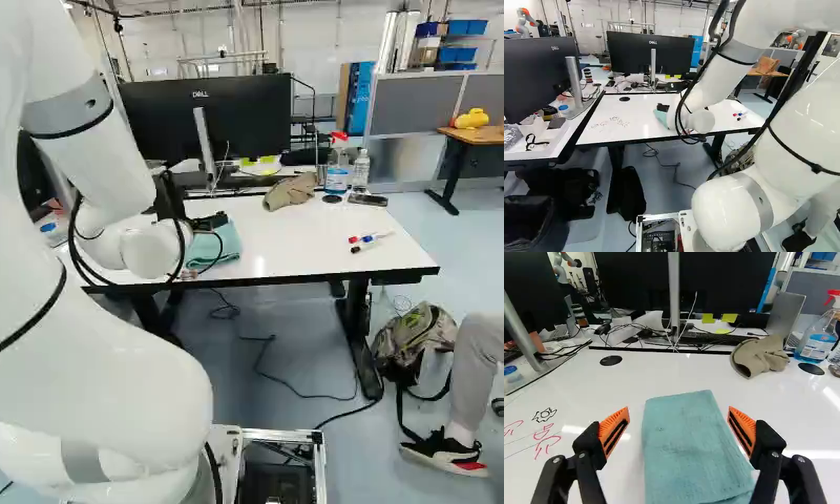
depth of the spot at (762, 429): 0.120 m
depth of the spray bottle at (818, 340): 0.460 m
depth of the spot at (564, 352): 0.684 m
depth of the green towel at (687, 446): 0.246 m
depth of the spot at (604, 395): 0.376 m
